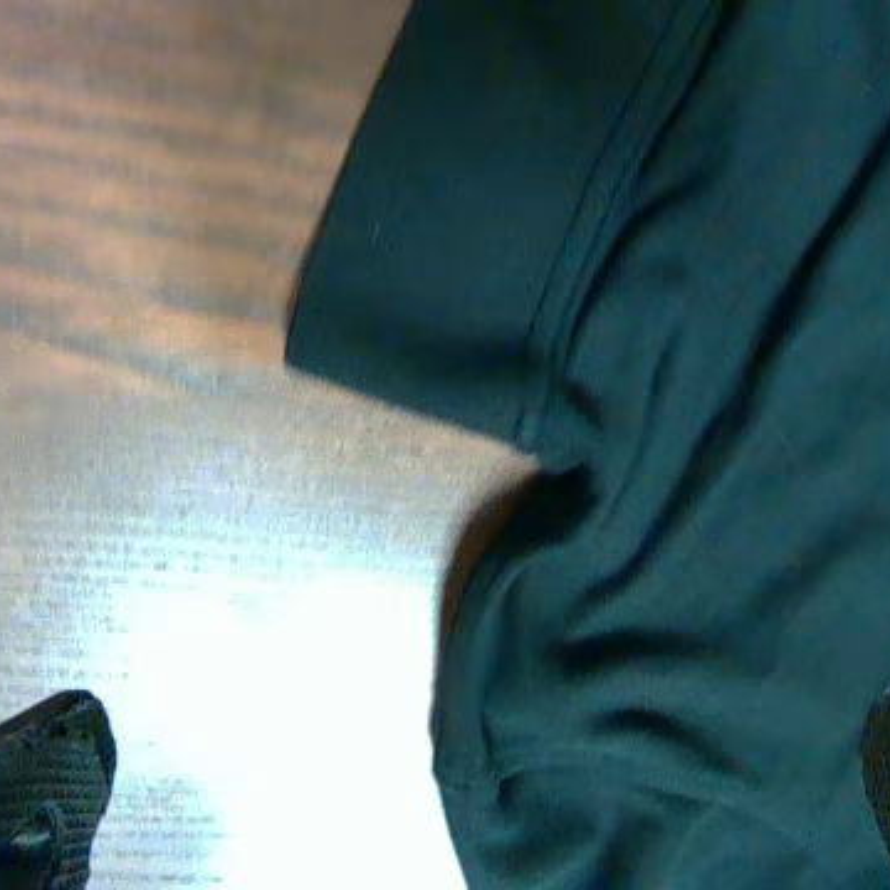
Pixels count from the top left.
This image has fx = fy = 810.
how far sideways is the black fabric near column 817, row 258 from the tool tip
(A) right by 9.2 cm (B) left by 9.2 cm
(A) right by 9.2 cm
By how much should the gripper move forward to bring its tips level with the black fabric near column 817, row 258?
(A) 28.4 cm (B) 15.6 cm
(B) 15.6 cm
